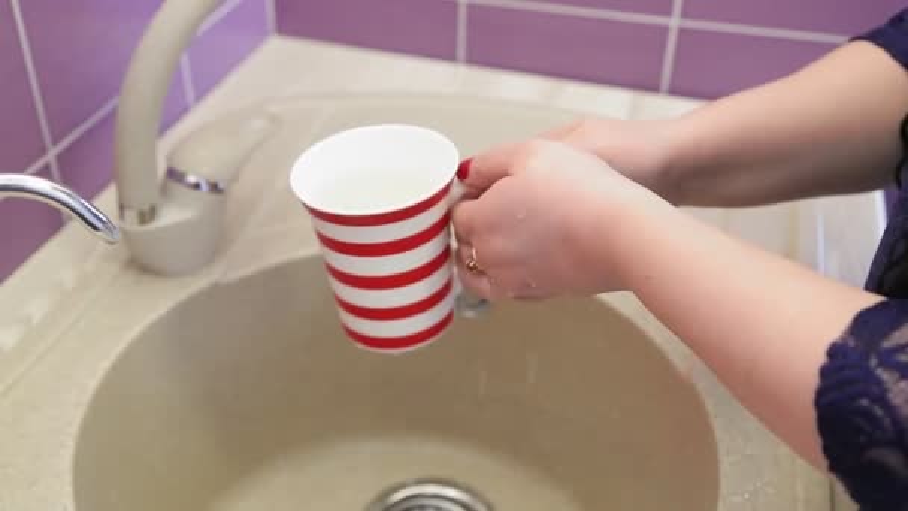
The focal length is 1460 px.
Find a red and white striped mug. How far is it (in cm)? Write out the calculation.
Position in the image: (386, 229)
Opposite edges: (368, 127), (403, 348)
Size in pixels = √((403 - 368)² + (348 - 127)²) = 224 px
True size ≈ 11.8 cm
Distance = focal length · true size / size in pixels = 1460 · 11.8 / 224 = 76.9 cm
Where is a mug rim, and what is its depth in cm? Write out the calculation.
Position in the image: (374, 212)
Opposite edges: (293, 191), (456, 171)
Size in pixels = √((456 - 293)² + (191 - 171)²) = 164 px
True size ≈ 8.1 cm
Distance = focal length · true size / size in pixels = 1460 · 8.1 / 164 = 72.1 cm
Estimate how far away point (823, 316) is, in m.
0.629
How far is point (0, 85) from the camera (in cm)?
83.8
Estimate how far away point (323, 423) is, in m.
1.008
